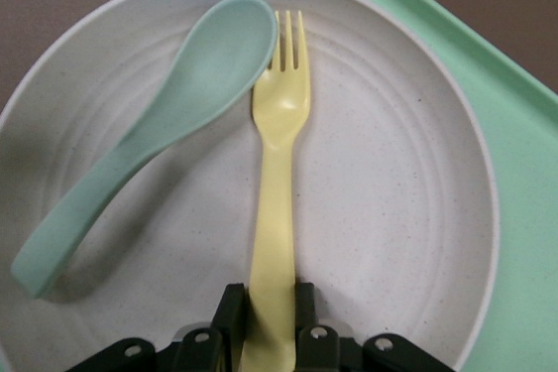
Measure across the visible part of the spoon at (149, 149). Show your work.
Actual size ≈ 15.1 cm
Edge pixels: (34, 297), (264, 2)
Size in the image = √((264 - 34)² + (297 - 2)²) = 374 px
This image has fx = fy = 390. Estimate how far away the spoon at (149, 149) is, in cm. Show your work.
Distance from the camera = focal length · actual size / size in the image = 390 · 15.1 / 374 = 15.7 cm
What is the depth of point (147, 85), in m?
0.174
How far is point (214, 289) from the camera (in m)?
0.164
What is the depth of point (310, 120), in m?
0.176
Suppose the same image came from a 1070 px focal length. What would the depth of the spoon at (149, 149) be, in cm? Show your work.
Distance from the camera = focal length · actual size / size in the image = 1070 · 15.1 / 374 = 43.2 cm
